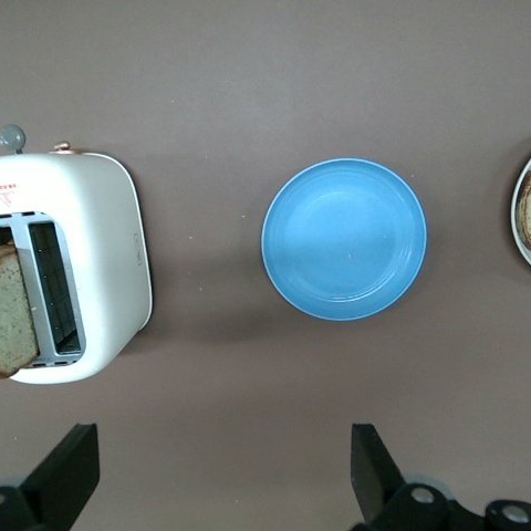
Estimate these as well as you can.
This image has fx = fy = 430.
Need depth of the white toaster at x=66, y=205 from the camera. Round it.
0.38 meters.
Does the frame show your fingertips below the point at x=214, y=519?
No.
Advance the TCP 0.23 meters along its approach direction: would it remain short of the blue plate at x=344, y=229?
Yes.
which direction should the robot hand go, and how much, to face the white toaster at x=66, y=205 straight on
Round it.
0.16 meters left, 0.10 meters up.
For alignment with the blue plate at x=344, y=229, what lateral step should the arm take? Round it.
0.12 meters right.
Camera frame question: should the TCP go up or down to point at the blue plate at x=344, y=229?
Up.
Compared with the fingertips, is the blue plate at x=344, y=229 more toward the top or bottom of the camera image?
Top.
